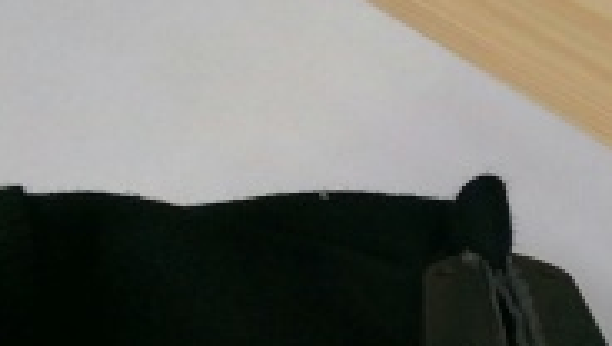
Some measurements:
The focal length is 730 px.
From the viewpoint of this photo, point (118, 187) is 11.5 in away.
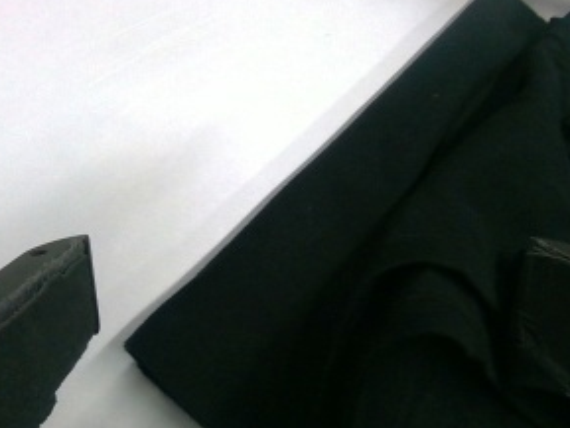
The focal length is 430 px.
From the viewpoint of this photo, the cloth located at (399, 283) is 5.3 in away.
